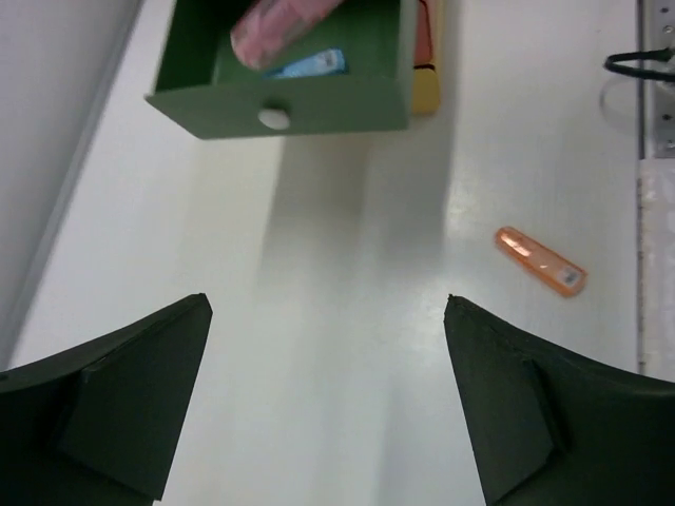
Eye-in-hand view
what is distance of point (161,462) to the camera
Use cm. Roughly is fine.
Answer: 11
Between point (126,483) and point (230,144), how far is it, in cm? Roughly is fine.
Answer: 49
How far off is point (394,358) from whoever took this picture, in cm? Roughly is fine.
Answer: 39
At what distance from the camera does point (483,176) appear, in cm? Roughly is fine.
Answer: 42
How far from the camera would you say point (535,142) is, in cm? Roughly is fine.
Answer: 41
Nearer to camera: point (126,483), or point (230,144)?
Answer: point (126,483)
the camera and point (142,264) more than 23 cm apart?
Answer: Yes
